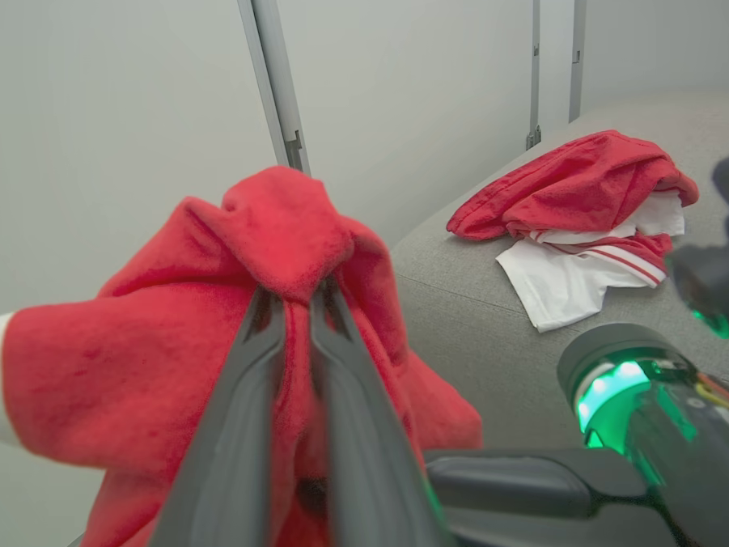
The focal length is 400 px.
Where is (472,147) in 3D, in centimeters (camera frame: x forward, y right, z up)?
(125.4, 32.9, 38.7)

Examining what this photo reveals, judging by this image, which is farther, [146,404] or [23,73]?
[23,73]

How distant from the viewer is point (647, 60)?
4.015ft

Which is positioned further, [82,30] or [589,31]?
[589,31]

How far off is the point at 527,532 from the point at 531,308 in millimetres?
382

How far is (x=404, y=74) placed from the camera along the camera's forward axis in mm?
914

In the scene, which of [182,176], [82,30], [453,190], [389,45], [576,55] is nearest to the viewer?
[82,30]

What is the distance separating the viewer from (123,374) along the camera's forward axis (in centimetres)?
9.5

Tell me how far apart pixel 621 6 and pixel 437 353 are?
1.295m

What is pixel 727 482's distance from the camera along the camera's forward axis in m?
0.086

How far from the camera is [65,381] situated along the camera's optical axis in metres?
0.091

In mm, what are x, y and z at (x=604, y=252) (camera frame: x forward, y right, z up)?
(432, 240, 22)

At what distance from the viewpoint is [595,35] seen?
130.9cm

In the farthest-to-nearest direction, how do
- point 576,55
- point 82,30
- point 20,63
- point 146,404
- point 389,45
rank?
point 576,55, point 389,45, point 82,30, point 20,63, point 146,404

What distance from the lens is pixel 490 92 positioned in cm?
125.8

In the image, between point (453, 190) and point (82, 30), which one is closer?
point (82, 30)

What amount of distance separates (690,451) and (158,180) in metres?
0.598

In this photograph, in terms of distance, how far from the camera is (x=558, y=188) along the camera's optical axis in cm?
44.9

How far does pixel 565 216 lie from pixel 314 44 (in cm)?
52.7

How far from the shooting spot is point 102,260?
1.634ft

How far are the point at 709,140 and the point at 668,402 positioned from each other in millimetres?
791

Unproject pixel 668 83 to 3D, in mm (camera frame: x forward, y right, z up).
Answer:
(1205, 869, 545)

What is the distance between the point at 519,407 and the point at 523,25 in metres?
1.327
